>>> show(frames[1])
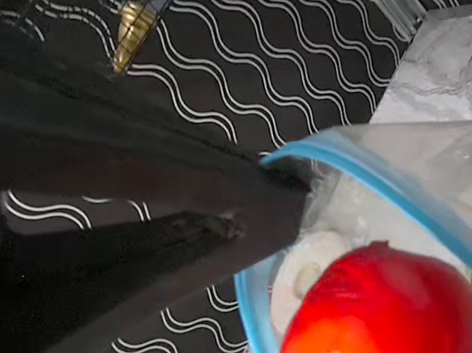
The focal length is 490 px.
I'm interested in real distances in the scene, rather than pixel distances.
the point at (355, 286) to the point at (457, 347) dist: 0.020 m
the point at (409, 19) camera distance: 0.691 m
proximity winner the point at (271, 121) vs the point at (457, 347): the point at (457, 347)
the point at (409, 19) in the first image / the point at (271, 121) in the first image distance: 0.256 m
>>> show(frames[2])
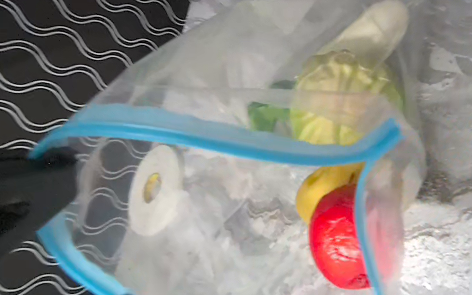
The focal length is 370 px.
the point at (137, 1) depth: 0.700 m
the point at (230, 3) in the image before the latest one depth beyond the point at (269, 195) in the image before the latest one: 0.510 m
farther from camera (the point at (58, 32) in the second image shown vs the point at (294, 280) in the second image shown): the point at (58, 32) in the second image shown
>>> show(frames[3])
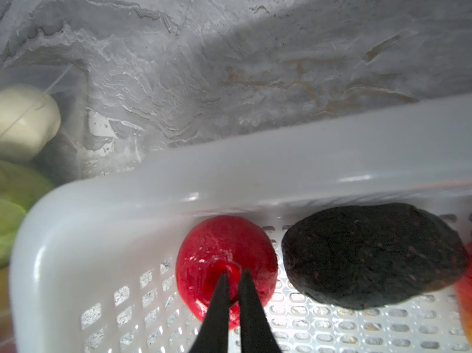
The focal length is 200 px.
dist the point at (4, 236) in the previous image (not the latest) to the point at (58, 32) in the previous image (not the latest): 0.553 m
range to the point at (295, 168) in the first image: 0.113 m
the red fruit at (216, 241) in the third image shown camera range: 0.109 m
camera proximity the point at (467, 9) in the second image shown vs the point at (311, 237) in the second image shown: the point at (311, 237) in the second image shown
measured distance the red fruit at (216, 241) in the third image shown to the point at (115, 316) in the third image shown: 0.055 m
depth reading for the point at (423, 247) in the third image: 0.093 m
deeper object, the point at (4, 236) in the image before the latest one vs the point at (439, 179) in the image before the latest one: the point at (439, 179) in the image before the latest one
